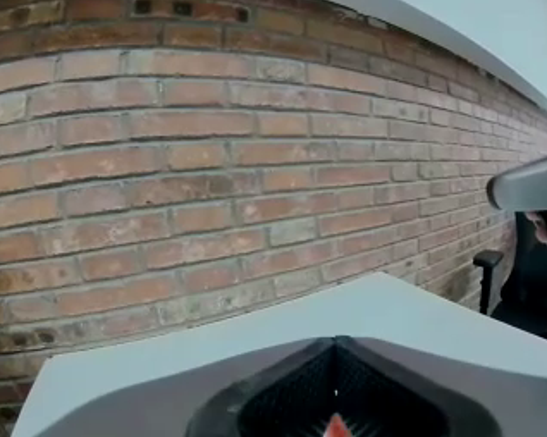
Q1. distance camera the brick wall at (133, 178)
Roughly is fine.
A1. 0.44 m

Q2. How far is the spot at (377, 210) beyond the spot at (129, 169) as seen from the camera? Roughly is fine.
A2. 0.20 m

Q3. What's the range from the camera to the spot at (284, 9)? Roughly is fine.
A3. 0.47 m

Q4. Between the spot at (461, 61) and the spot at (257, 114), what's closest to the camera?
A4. The spot at (257, 114)

